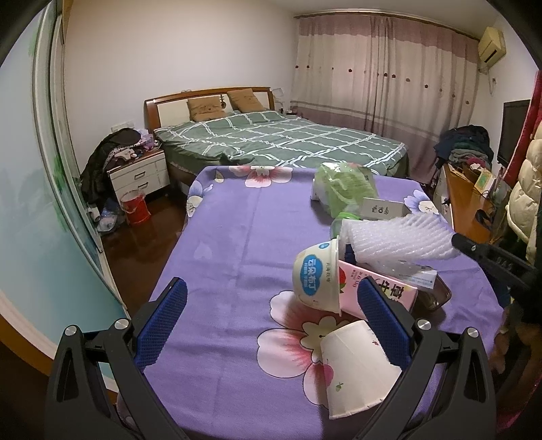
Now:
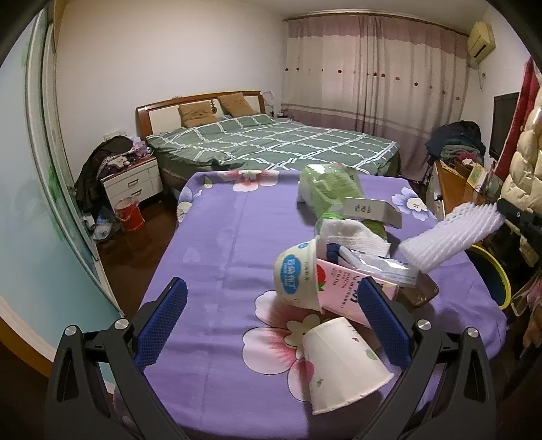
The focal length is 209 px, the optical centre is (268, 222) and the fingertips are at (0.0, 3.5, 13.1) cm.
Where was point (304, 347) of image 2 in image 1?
[323, 350]
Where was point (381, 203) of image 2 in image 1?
[399, 205]
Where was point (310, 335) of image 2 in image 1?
[330, 339]
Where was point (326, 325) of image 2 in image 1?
[346, 328]
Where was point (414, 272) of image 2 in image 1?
[431, 276]
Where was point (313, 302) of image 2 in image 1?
[333, 304]
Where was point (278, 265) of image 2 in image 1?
[298, 265]
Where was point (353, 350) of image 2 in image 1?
[374, 354]
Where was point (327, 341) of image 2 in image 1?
[348, 345]
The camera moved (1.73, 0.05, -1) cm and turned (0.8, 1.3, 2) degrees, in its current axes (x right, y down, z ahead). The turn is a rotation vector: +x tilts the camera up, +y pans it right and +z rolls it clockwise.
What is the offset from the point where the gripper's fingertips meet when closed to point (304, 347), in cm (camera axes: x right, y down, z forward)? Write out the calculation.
In image 1: (323, 350)
Lens distortion: too large to triangulate
Depth: about 18.0 cm
Right of the camera: about 3.6 cm
Down from the camera: about 12.4 cm
From the fingertips = (right, down, depth) - fingertips = (3.6, 12.4, 18.0) - (0.0, 3.5, 13.1) = (3.6, 8.9, 4.9) cm
Between the fingers? no
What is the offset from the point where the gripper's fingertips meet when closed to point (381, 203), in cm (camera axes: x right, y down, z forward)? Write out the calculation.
In image 1: (399, 205)
Lens distortion: too large to triangulate
Depth: about 27.7 cm
Right of the camera: about 16.7 cm
Down from the camera: about -2.9 cm
From the fingertips = (right, down, depth) - fingertips = (16.7, -2.9, 27.7) - (0.0, 3.5, 13.1) = (16.7, -6.4, 14.6) cm
Between the fingers? no
